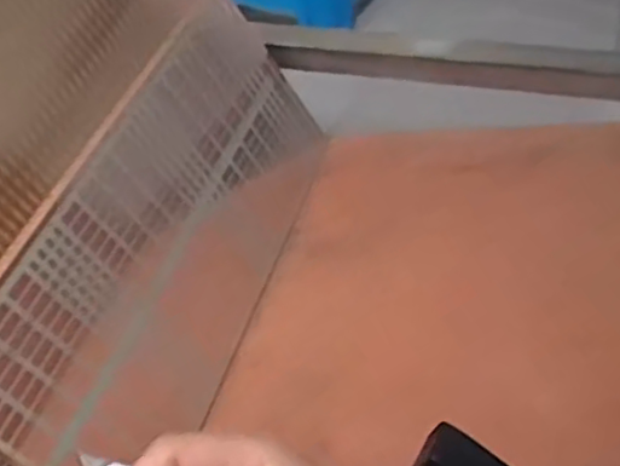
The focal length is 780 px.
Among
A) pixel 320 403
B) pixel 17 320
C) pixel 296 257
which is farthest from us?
pixel 296 257

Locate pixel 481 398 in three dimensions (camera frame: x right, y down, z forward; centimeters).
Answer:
(14.9, 14.4, 66.8)

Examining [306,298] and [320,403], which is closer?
[320,403]

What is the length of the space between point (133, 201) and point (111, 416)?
0.197 m

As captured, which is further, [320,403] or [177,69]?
[177,69]

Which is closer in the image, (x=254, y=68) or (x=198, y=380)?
(x=198, y=380)

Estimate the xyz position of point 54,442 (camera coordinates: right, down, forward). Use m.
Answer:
(-0.202, 0.167, 0.637)

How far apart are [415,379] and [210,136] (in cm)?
33.7

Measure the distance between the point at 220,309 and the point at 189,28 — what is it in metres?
0.298

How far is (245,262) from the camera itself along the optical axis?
0.851 m

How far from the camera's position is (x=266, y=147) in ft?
3.006

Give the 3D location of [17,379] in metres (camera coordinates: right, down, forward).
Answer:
(-0.225, 0.113, 0.622)

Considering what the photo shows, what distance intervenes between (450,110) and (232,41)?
39.5cm

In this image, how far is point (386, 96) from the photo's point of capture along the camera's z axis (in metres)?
1.264

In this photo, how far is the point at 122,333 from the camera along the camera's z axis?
2.337 ft

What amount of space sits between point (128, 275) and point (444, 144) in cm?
46.3

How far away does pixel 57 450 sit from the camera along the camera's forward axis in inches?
25.12

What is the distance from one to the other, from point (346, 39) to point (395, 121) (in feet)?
0.802

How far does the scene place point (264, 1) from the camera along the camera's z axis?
5.248 feet

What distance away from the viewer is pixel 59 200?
2.254ft

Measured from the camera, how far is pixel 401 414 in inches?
27.40

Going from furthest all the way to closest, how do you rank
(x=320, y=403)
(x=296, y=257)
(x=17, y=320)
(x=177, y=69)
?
(x=296, y=257) → (x=177, y=69) → (x=320, y=403) → (x=17, y=320)

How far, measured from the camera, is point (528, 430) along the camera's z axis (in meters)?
0.643
